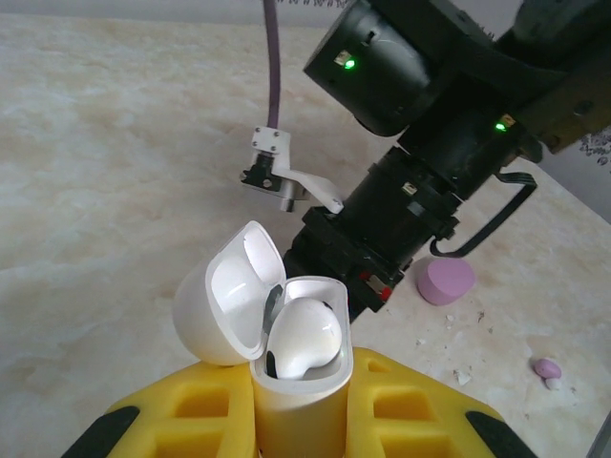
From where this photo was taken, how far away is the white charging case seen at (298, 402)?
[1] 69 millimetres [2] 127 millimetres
1
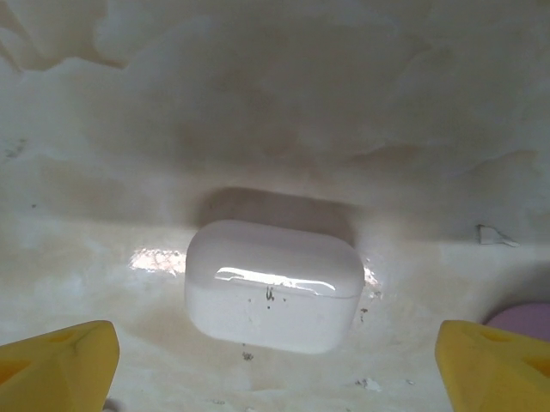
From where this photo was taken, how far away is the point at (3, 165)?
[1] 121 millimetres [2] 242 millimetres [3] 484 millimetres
1
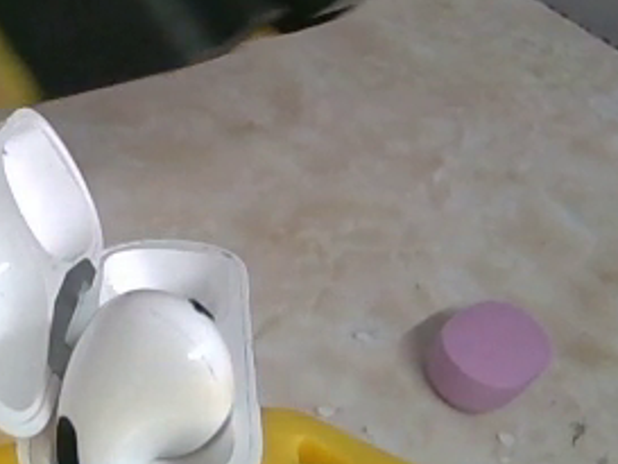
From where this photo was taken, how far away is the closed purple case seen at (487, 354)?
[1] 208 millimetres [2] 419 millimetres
2
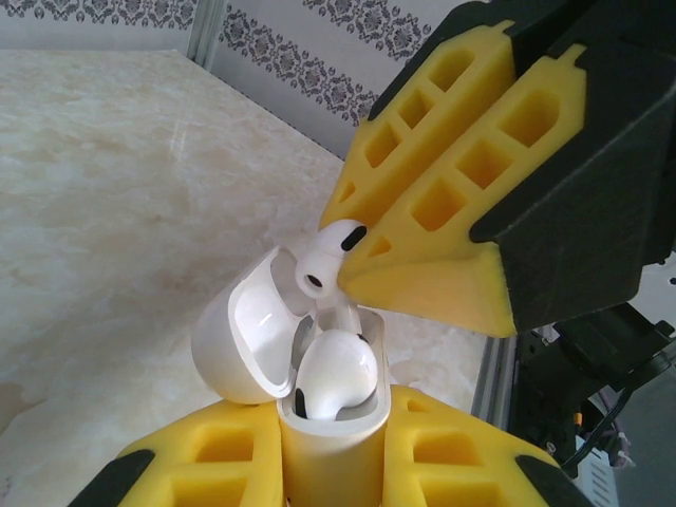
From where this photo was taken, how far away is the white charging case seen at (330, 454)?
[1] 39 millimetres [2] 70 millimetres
2
